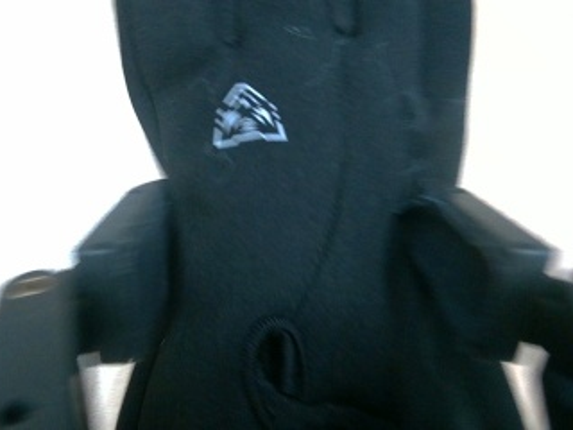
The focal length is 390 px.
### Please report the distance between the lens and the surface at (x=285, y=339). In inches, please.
Looks like 3.4 in.

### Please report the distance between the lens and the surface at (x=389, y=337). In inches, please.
Looks like 3.6 in.

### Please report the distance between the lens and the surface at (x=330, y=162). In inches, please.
Looks like 3.9 in.

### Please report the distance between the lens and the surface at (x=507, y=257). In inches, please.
Looks like 2.8 in.

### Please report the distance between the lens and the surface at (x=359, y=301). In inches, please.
Looks like 3.6 in.

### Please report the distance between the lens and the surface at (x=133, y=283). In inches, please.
Looks like 2.8 in.

